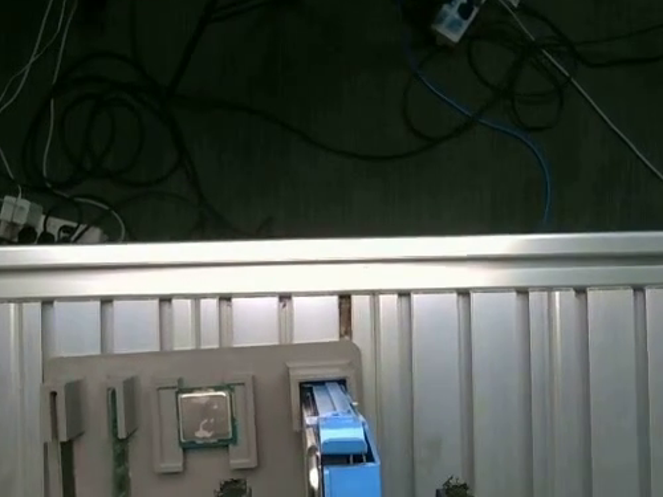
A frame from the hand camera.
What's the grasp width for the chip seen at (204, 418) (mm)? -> Somewhere near 34 mm.
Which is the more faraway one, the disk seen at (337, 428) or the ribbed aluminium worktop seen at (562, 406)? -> The ribbed aluminium worktop, by depth.
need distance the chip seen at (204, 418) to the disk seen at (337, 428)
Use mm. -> 155 mm
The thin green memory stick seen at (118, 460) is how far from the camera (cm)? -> Maybe 31.9 cm.
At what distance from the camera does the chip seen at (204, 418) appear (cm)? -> 32.5 cm.
